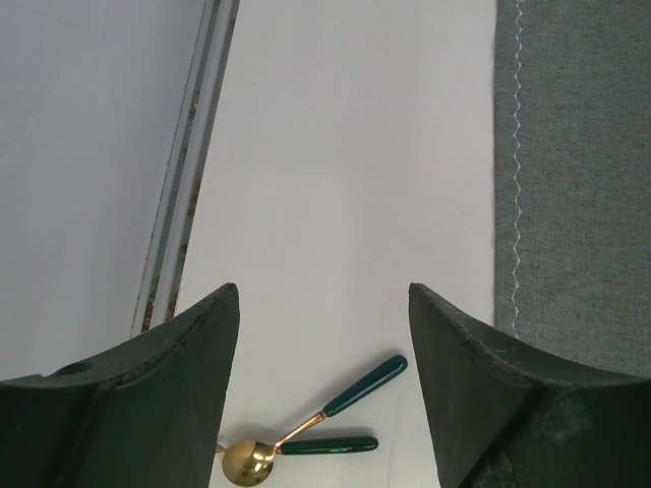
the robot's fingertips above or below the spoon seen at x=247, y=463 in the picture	Above
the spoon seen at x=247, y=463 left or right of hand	Left
